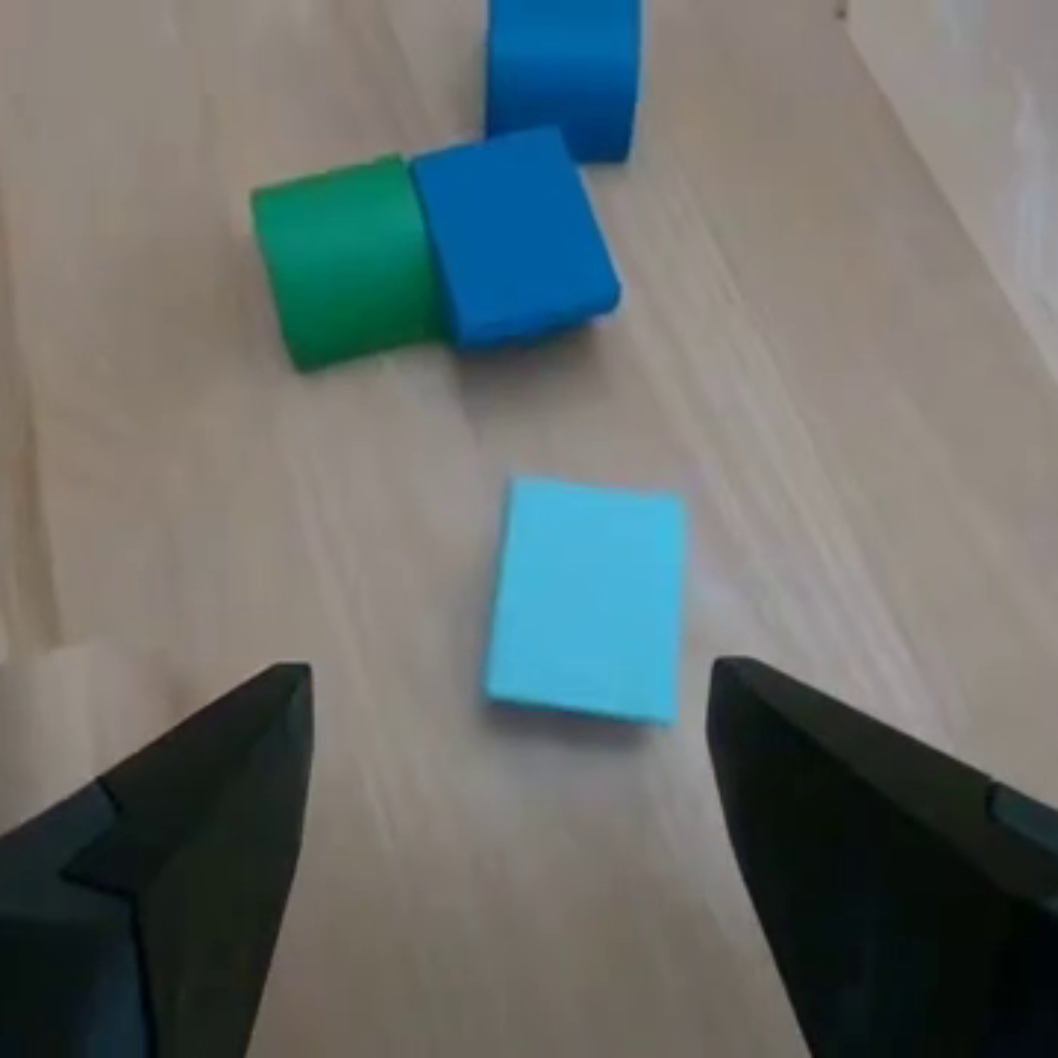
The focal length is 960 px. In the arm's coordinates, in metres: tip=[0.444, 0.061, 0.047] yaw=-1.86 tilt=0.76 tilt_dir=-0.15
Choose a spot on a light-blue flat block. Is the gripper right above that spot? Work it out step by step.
Light-blue flat block: at (589, 601)
Going straight down, the gripper lands at: (532, 766)
Error right in the picture ≈ 0.010 m
Error up in the picture ≈ 0.023 m
Picture right, in the arm's axes = (cos(yaw), sin(yaw)) = (cos(-1.86), sin(-1.86)) = (-0.285, -0.958)
Picture up, in the arm's axes = (-sin(yaw), cos(yaw)) = (0.958, -0.285)
Move = error right × picture right + error up × picture up = 0.010 × (-0.285, -0.958) + 0.023 × (0.958, -0.285) = (0.019, -0.016) m
Target = tip + move = (0.444, 0.061) + (0.019, -0.016) = (0.463, 0.045) m
Distance to move = √(0.019² + (-0.016)²) = 0.025 m
Lined up (within 0.02 m)? 0.025 ≥ 0.02, so no
